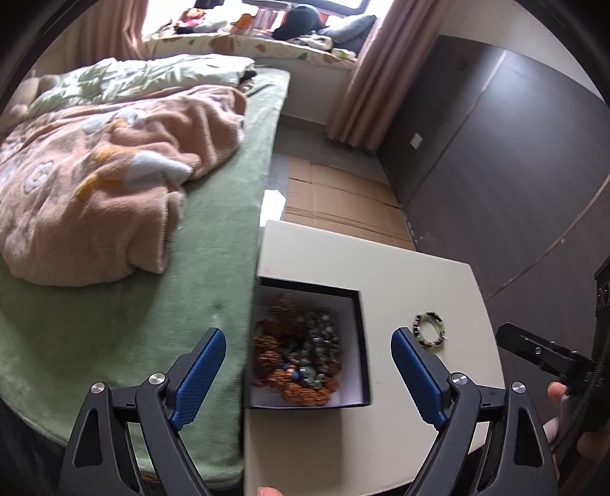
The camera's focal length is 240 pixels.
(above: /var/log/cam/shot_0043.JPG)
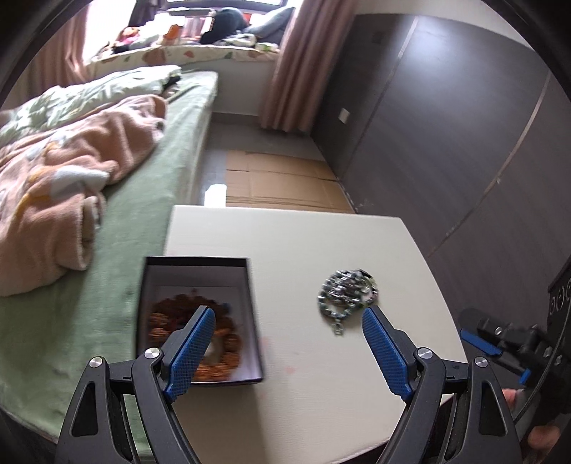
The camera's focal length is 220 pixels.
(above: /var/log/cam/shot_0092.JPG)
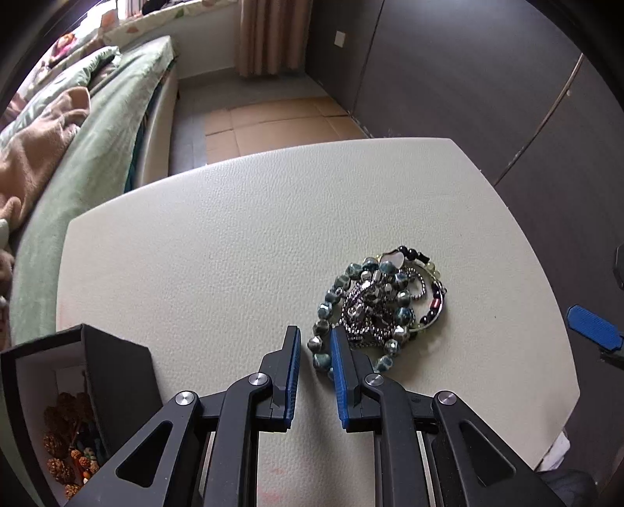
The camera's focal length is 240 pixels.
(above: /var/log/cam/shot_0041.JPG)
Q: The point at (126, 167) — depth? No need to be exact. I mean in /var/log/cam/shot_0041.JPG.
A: About 286mm
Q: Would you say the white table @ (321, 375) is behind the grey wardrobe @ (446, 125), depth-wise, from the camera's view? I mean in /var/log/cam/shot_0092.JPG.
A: No
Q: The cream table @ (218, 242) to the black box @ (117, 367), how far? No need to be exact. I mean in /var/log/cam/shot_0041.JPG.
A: About 97mm
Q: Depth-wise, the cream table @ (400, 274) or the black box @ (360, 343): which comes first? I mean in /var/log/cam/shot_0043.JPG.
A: The black box
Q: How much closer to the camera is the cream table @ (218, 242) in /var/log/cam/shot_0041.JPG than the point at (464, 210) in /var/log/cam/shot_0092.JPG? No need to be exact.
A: 393mm
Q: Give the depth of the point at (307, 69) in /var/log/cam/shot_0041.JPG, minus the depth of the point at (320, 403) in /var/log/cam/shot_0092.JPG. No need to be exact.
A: 988mm
